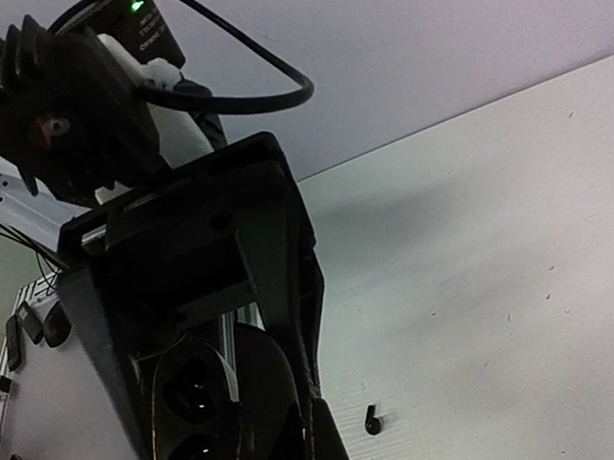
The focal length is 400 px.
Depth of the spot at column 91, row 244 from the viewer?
14.6 centimeters
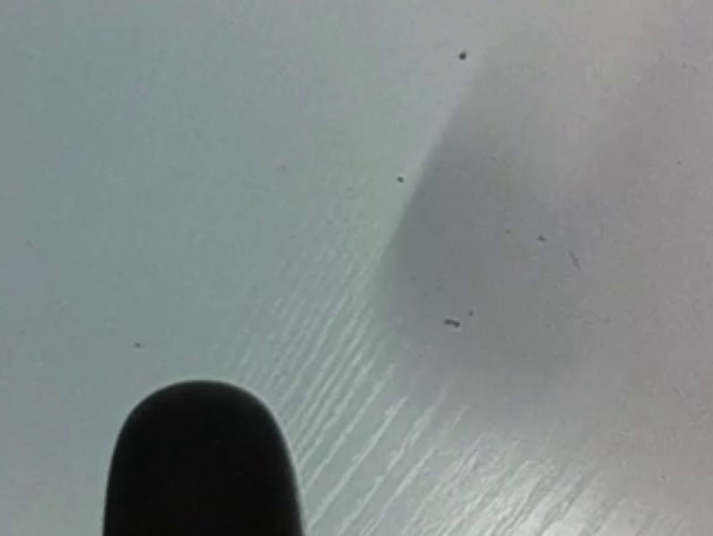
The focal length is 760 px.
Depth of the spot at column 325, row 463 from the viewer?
16.1 centimeters
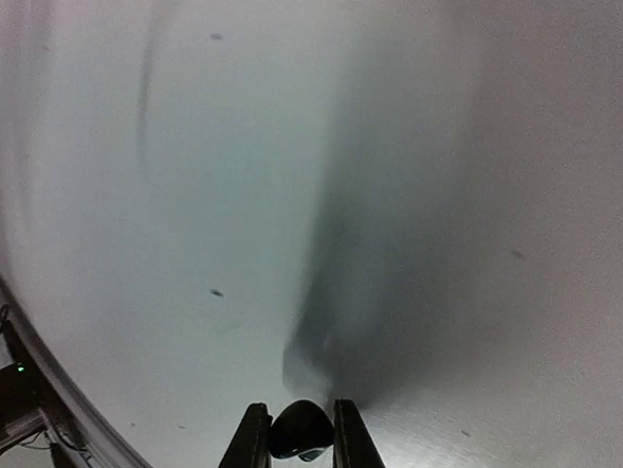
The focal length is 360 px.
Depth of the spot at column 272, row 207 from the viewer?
9.1 centimeters
